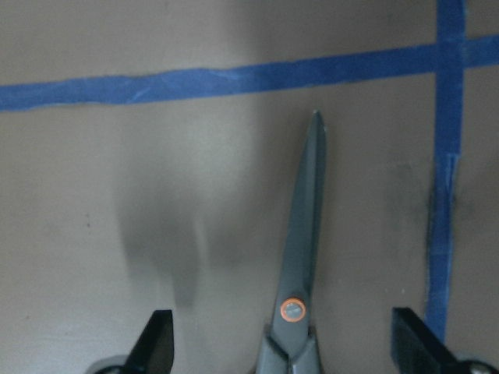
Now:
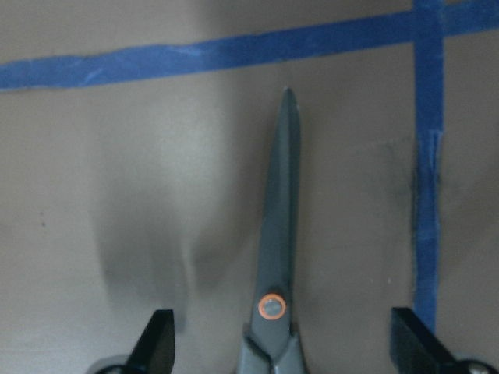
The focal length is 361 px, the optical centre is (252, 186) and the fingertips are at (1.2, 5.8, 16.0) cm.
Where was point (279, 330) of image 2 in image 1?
[298, 332]
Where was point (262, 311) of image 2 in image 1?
[283, 313]
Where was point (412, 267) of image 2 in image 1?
[425, 279]
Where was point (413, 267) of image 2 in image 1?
[426, 279]
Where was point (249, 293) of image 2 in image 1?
[272, 296]
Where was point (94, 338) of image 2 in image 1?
[127, 330]
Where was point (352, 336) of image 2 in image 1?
[365, 341]
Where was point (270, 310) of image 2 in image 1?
[290, 313]
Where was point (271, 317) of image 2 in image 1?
[291, 319]
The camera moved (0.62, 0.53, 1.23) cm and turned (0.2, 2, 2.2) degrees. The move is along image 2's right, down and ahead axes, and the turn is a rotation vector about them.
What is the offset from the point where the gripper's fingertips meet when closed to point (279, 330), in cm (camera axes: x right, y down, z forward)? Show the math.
Same point in image 1: (298, 332)
Lens distortion: small
Without the rotation = (298, 332) rotated by (-0.2, -2, -2.2) degrees = (291, 331)
Disparity in x = 291 - 279 = 12 px
Pixels from centre = 291 - 252 = 39 px
Depth = (focal length * move right - pixels from centre * move ahead) / disparity = (361 * 0.62 - 39 * 1.23) / 12 = (223.82 - 47.97) / 12 = 175.85 / 12 = 14.7 cm
Right of the camera = (x - centre x) * depth / focal length = (279 - 252) * 14.7 / 361 = 1.1 cm
Down from the camera = (y - centre y) * depth / focal length = (330 - 186) * 14.7 / 361 = 5.9 cm
Offset = (right, down, depth) - fingertips = (1.1, 5.9, 14.7) - (1.2, 5.8, 16.0) = (-0.1, 0.1, -1.3) cm
Would the fingertips close on that exact spot? yes
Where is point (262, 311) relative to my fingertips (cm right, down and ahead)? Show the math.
Same point in image 1: (283, 313)
Lens distortion: small
Without the rotation = (283, 313) rotated by (-0.2, -2, -2.2) degrees = (275, 313)
Disparity in x = 275 - 262 = 13 px
Pixels from centre = 275 - 252 = 23 px
Depth = (focal length * move right - pixels from centre * move ahead) / disparity = (361 * 0.62 - 23 * 1.23) / 13 = (223.82 - 28.29) / 13 = 195.53 / 13 = 15.0 cm
Right of the camera = (x - centre x) * depth / focal length = (262 - 252) * 15.0 / 361 = 0.4 cm
Down from the camera = (y - centre y) * depth / focal length = (311 - 186) * 15.0 / 361 = 5.2 cm
Offset = (right, down, depth) - fingertips = (0.4, 5.2, 15.0) - (1.2, 5.8, 16.0) = (-0.8, -0.6, -1.0) cm
Would the fingertips close on that exact spot? yes
